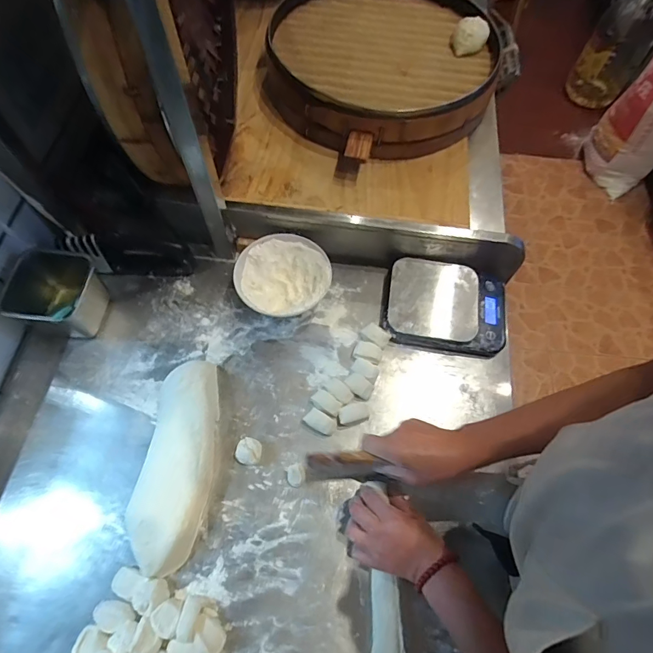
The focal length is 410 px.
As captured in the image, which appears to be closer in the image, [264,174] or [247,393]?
[247,393]

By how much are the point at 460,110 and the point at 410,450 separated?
25.22 inches

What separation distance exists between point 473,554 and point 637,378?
1.050 ft

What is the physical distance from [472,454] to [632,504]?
0.735ft

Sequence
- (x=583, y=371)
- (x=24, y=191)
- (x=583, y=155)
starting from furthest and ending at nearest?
1. (x=583, y=155)
2. (x=583, y=371)
3. (x=24, y=191)

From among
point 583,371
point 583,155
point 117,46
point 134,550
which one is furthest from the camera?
point 583,155

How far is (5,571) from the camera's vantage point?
19.97 inches

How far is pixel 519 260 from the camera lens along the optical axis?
67.3cm

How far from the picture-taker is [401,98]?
83.5cm

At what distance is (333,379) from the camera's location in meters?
0.625

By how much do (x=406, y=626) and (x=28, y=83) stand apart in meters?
0.946

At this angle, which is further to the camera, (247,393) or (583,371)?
(583,371)

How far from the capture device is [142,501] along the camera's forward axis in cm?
51.9

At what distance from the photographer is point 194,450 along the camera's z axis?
533mm

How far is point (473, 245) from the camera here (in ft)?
2.163

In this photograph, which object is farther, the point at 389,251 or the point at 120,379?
the point at 389,251

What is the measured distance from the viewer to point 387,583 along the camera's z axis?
49.5 centimetres

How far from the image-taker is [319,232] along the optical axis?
68.0 cm

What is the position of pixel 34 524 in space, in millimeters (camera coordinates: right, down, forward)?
(-386, 263, 530)

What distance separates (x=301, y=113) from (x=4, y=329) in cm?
62.9

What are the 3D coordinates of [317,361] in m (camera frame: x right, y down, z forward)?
(-0.014, 0.056, 0.642)

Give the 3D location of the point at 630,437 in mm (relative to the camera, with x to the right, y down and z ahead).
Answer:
(203, 75, 267)

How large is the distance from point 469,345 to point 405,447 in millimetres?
240
